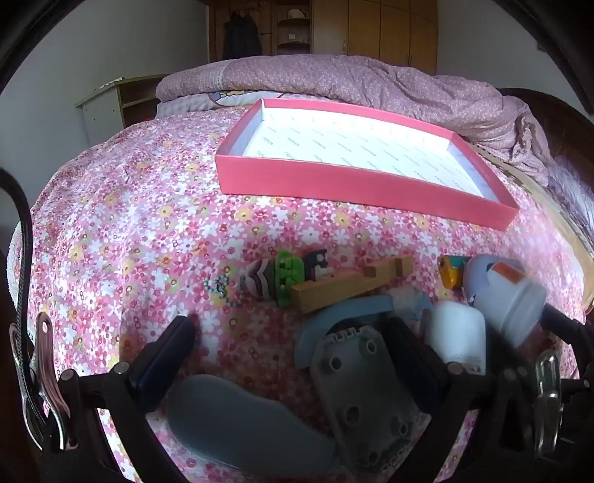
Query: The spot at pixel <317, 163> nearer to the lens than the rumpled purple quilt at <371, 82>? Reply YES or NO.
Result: YES
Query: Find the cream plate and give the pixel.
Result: This photo doesn't show any cream plate.
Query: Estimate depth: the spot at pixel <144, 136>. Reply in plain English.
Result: 31.7 cm from the camera.
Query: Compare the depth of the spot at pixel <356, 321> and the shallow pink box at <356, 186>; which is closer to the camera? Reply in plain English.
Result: The spot at pixel <356, 321>, it seems.
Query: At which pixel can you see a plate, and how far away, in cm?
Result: I don't see the plate anywhere in the frame.
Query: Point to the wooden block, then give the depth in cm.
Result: <349, 282>, 10.5 cm
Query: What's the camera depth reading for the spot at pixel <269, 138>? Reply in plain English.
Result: Around 22.6 cm.
